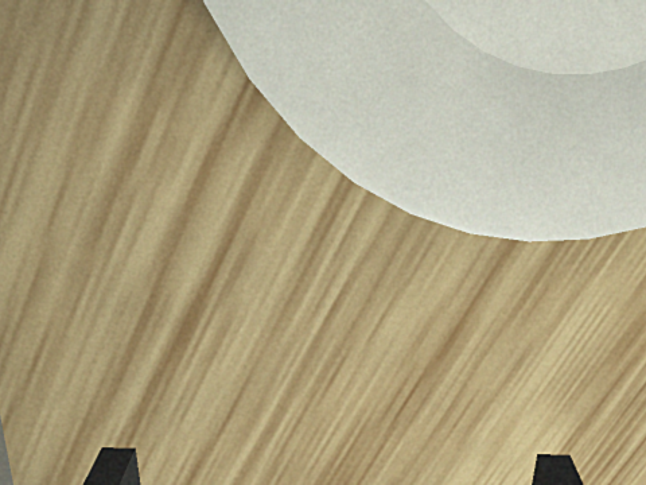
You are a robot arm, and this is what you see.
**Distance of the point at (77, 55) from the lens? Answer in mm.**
about 172 mm

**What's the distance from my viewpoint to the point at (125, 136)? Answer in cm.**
about 18.3 cm

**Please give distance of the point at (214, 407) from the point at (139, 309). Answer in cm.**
about 4.7 cm

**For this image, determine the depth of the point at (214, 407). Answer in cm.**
about 22.7 cm

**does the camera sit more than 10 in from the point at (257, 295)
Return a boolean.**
false

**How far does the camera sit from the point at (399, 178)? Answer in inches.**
about 7.3 in

